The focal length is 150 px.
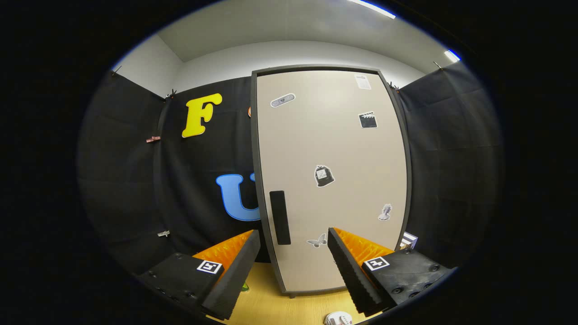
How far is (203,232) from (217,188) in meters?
0.32

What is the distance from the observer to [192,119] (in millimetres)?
659

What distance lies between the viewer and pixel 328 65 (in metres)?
0.28

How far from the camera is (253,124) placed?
0.30 meters

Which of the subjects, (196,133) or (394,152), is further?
(196,133)

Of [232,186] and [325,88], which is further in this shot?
[232,186]

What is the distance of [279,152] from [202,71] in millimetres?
1084

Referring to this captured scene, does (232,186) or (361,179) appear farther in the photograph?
(232,186)

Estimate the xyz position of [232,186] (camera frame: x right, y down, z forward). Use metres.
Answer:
(-0.291, 0.098, 0.671)

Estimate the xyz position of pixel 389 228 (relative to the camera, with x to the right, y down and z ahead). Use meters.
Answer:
(0.230, 0.165, 0.271)

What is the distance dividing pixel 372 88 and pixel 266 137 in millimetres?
294

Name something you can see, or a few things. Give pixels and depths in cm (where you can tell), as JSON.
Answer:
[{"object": "shoe cabinet door", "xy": [332, 180], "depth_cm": 28.4}, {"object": "booth wall", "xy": [136, 180]}, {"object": "floor", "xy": [279, 307]}]

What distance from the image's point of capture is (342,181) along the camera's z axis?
0.28 metres

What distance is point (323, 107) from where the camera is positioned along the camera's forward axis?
286 millimetres

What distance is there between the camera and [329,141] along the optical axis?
28.5cm

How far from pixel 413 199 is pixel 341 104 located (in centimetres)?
96.6

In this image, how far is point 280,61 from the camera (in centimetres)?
77.7

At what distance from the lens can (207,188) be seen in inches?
26.12
